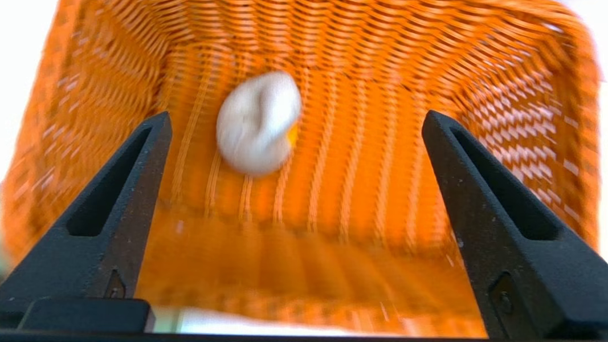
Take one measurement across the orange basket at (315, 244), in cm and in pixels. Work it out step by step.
Real span ~ 29.2 cm
Edge pixels: (31, 96), (597, 169)
Span in the image = sqrt((597 - 31)**2 + (169 - 96)**2) = 571 px
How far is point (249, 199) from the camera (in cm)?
25.2
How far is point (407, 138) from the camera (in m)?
0.270
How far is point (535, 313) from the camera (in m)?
0.068
